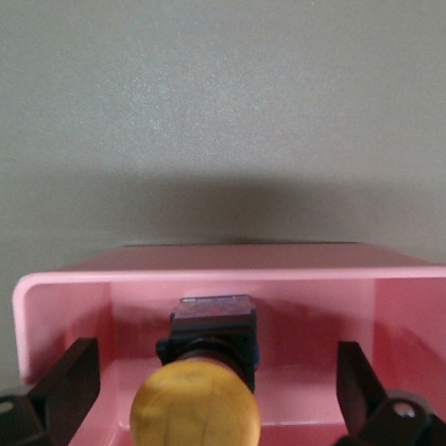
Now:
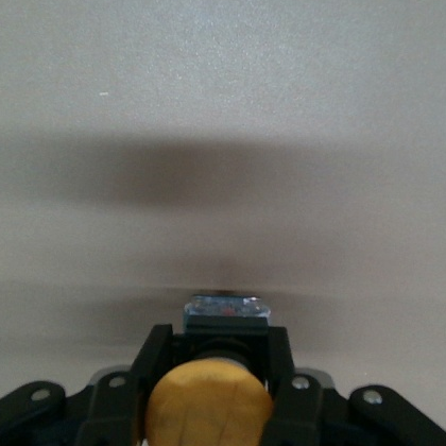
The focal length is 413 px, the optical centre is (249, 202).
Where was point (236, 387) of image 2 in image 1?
moved
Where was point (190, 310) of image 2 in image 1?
moved
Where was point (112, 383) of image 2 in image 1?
on the gripper
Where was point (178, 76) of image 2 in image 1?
out of view
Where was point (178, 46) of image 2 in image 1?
out of view
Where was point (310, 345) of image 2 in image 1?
out of view
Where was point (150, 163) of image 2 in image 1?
out of view
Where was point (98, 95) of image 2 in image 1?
out of view
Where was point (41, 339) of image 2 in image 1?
out of view
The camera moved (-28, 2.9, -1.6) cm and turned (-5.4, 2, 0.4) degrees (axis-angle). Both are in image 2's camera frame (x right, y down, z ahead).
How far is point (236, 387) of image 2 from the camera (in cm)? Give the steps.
In image 1: it moved, so can't triangulate
Depth by eye ≈ 12.0 cm
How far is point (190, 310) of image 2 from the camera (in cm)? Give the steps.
In image 1: it moved, so can't triangulate
Depth by eye ≈ 17.7 cm
